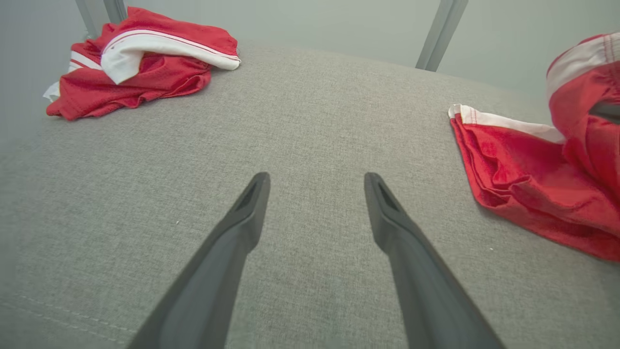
Question: Find the distance between the spot at pixel x=314, y=110 and the camera. Use centimeters. Number only.
Answer: 26.5

Question: Using depth, how far is the spot at pixel x=391, y=328 from the spot at pixel x=314, y=110 (centimeters)? Number only.
Answer: 20.9

Question: How much more distant from the viewpoint is the spot at pixel x=73, y=114 than the spot at pixel x=379, y=231 (centimeters)? Number only.
Answer: 13.7

Question: Can you tell how far the spot at pixel x=519, y=302 is from the camera (centimeters)? Number only.
Answer: 15.2

Question: How far does the camera sit from the spot at pixel x=391, y=328 (centimeters)? Number only.
Answer: 14.0

Question: Can you tell how far the spot at pixel x=258, y=325 is from the camera (centimeters)? Number only.
Answer: 13.6

Question: Can you estimate how far the spot at pixel x=379, y=231 is from the spot at pixel x=258, y=325 (centimeters)? Number only.
Answer: 10.3

Question: what's the real distance the spot at pixel x=384, y=121 to the spot at pixel x=519, y=302
Use centimeters. Number only.
Answer: 19.0

